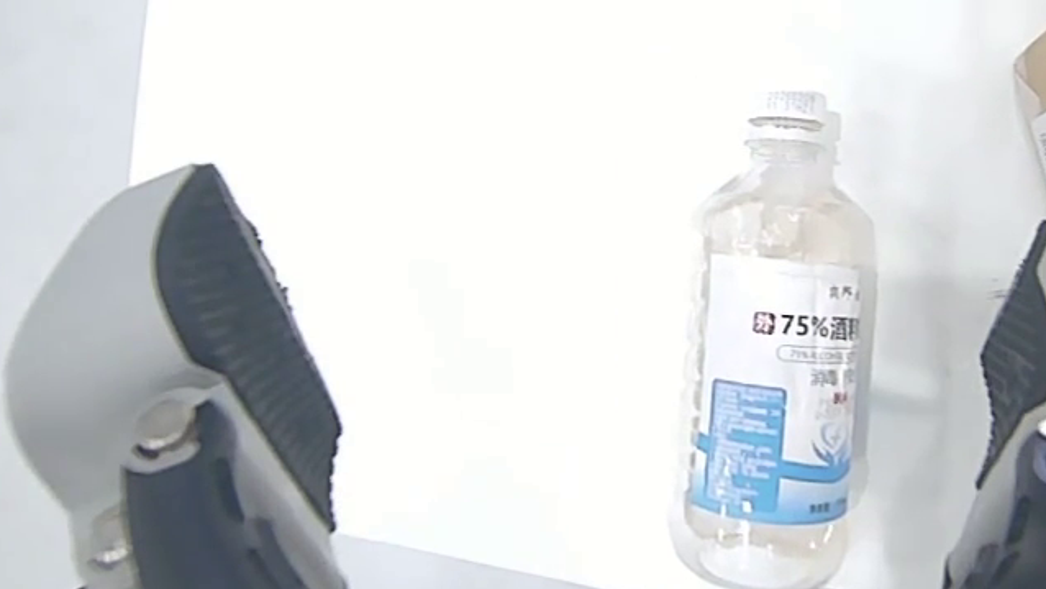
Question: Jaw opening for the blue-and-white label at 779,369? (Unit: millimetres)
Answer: The blue-and-white label at 779,369: about 55mm.

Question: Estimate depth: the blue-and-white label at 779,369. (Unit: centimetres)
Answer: The camera is 26.8cm from the blue-and-white label at 779,369.

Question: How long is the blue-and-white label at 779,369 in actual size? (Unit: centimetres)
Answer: Probably 9.0cm.

